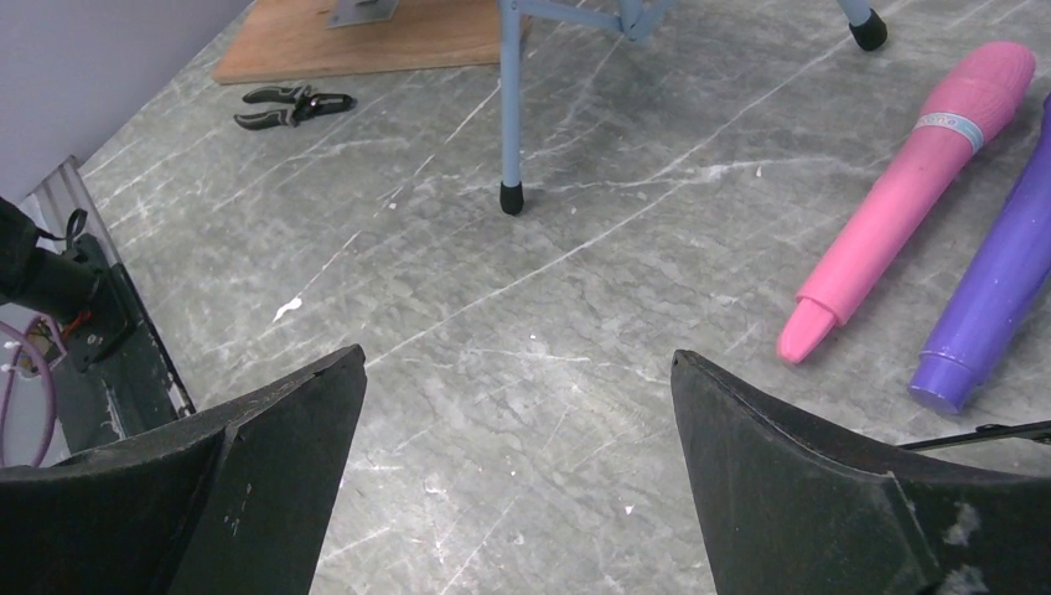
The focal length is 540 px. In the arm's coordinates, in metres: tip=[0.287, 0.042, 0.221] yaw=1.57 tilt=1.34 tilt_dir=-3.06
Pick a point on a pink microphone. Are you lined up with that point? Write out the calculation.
Pink microphone: pixel (972, 102)
Going straight down, the gripper lands at: (642, 472)
Gap right in the image ≈ 0.218 m
Gap up in the image ≈ 0.194 m
Image right, in the arm's axes = (cos(yaw), sin(yaw)) = (cos(1.57), sin(1.57)) = (0.001, 1.000)
Image up, in the arm's axes = (-sin(yaw), cos(yaw)) = (-1.000, 0.001)
Move = gap right × image right + gap up × image up = 0.218 × (0.001, 1.000) + 0.194 × (-1.000, 0.001) = (-0.194, 0.218) m
Goal = tip + move = (0.287, 0.042) + (-0.194, 0.218) = (0.093, 0.260) m
Distance to move = √((-0.194)² + 0.218²) = 0.292 m
Lined up (within 0.02 m)? 0.292 ≥ 0.02, so no
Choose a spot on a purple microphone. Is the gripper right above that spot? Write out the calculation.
Purple microphone: pixel (1009, 269)
Going straight down, the gripper lands at: (642, 472)
Gap right in the image ≈ 0.207 m
Gap up in the image ≈ 0.089 m
Image right, in the arm's axes = (cos(yaw), sin(yaw)) = (cos(1.57), sin(1.57)) = (0.001, 1.000)
Image up, in the arm's axes = (-sin(yaw), cos(yaw)) = (-1.000, 0.001)
Move = gap right × image right + gap up × image up = 0.207 × (0.001, 1.000) + 0.089 × (-1.000, 0.001) = (-0.089, 0.207) m
Goal = tip + move = (0.287, 0.042) + (-0.089, 0.207) = (0.198, 0.249) m
Distance to move = √((-0.089)² + 0.207²) = 0.225 m
Lined up (within 0.02 m)? 0.225 ≥ 0.02, so no
